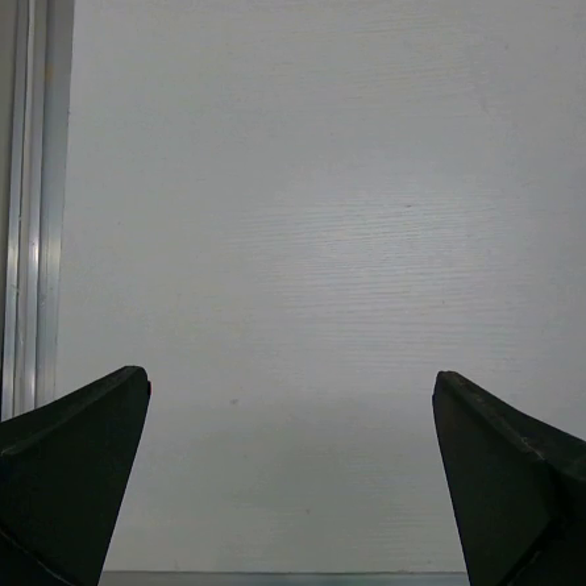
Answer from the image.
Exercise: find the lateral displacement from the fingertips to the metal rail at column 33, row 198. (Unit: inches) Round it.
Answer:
It comes to 9 inches left.
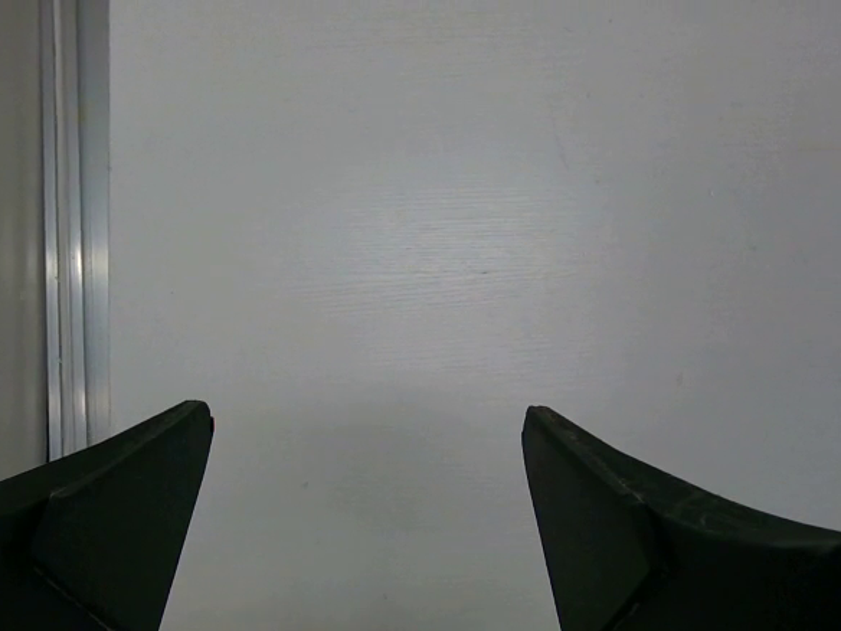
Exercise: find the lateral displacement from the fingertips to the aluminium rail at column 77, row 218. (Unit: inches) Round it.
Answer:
It comes to 10 inches left.
